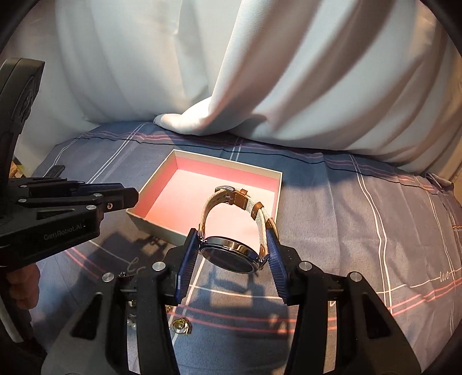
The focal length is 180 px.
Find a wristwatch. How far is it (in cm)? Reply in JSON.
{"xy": [230, 254], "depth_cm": 10.4}
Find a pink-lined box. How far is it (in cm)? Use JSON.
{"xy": [169, 207], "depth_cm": 28.4}
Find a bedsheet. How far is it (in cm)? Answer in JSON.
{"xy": [350, 213], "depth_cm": 27.1}
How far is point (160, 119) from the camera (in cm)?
43.8
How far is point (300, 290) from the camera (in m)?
0.061
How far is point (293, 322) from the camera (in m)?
0.157
